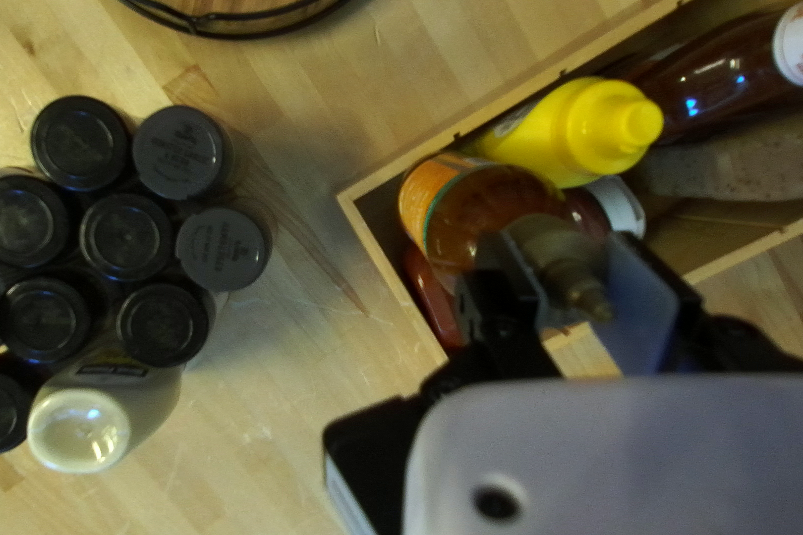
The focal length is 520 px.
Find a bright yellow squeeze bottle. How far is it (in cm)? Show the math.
Position in the image: (570, 130)
Edges: (541, 99), (592, 181)
Span in the image = √((592 − 541)² + (181 − 99)²) = 97 px
Real span ≈ 4.5 cm
Depth = focal length × real span / span in the image = 520 × 4.5 / 97 = 24.1 cm
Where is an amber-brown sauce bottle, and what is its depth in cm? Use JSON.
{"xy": [491, 204], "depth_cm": 18.5}
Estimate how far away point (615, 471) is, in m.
0.073
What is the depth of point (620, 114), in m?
0.209
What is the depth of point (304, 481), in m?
0.389
